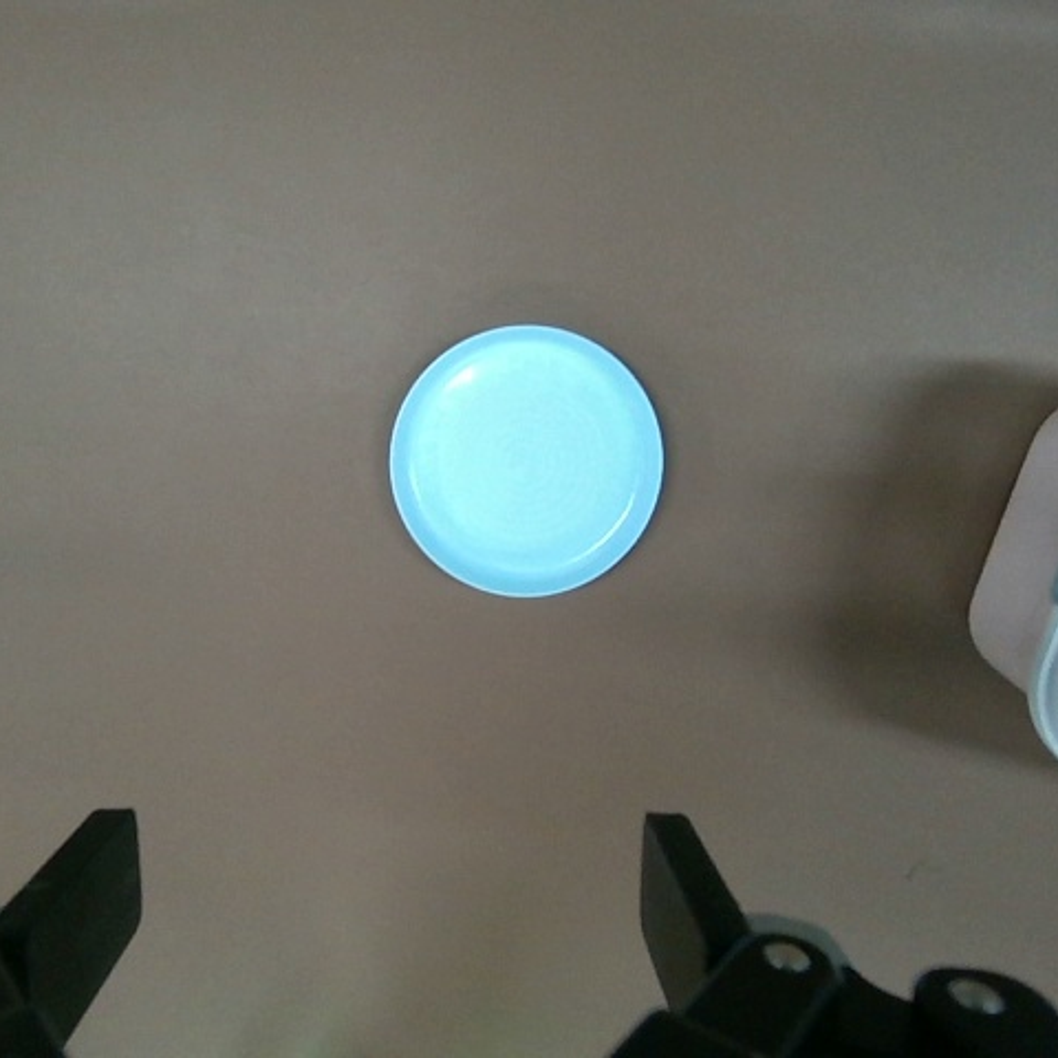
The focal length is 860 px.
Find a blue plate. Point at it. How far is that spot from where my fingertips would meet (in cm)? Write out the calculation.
Where the fingertips would meet: pixel (389, 861), depth ≈ 16.4 cm
Blue plate: pixel (525, 461), depth ≈ 59.8 cm
Ahead = object depth − fingertip depth = 59.8 − 16.4 = 43.4 cm
Right of the fingertips ≈ 6.8 cm
Down from the fingertips ≈ -11.6 cm
Total distance = √(ahead² + right² + down²) = √(43.4² + 6.8² + (-11.6)²) = 45.4 cm
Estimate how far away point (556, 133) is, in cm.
56.3
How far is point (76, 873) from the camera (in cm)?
12.6
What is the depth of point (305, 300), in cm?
60.4
